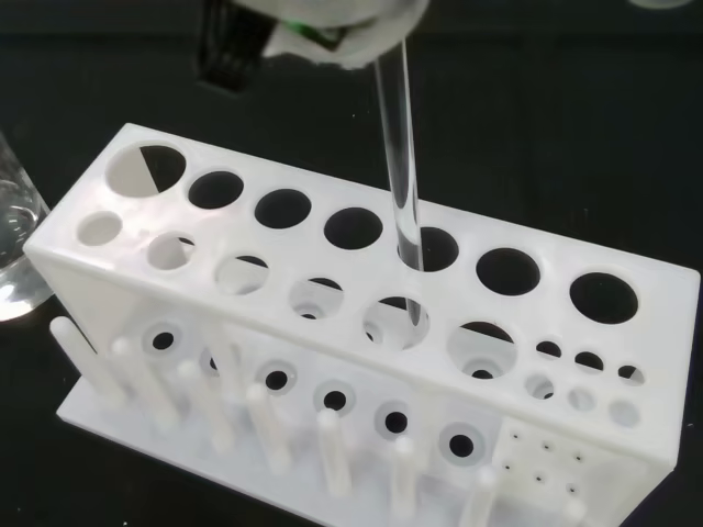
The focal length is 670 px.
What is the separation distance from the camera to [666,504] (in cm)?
26.7

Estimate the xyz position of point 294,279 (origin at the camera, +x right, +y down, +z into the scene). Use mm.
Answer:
(-21, 5, 230)

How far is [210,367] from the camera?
30.6cm

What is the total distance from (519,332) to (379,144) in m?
0.206

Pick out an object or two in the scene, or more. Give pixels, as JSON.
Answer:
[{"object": "clear glass rod", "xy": [398, 165]}]

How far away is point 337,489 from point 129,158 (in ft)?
0.518

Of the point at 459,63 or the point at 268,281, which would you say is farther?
the point at 459,63

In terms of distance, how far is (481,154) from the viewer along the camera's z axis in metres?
0.385

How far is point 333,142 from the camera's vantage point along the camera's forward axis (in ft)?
1.300

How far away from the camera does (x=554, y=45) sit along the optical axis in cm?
43.8

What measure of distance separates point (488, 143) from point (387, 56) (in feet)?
0.795

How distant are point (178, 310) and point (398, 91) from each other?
0.193 metres

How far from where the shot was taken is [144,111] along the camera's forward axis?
0.418m

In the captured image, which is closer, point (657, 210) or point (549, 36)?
point (657, 210)

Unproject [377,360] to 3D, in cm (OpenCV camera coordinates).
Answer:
(0.7, 3.0, 20.8)

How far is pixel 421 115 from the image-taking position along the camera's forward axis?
406mm

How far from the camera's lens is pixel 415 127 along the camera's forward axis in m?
0.400

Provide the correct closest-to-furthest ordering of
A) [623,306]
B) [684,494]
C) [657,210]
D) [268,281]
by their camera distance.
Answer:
[268,281] → [684,494] → [623,306] → [657,210]
